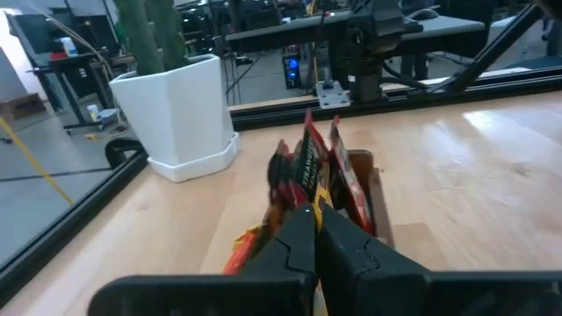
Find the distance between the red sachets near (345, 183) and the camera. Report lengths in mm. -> Approximately 172 mm.
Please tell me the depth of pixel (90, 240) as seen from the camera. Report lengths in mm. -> Approximately 288 mm.
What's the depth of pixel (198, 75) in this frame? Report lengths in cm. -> Approximately 32.7 cm.
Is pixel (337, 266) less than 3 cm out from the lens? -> No.
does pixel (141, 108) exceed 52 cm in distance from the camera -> No.
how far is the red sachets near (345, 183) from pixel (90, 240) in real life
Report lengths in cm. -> Approximately 27.1 cm.
